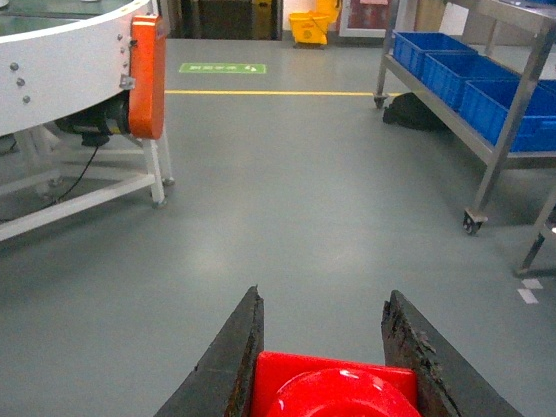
range offset point (457, 105) behind point (436, 353) (centimetres):
187
range point (414, 406) to point (457, 105) (centimetres):
212
distance camera to point (465, 95) (centimetres):
184
far object point (529, 5) vs point (414, 406):
point (529, 5)
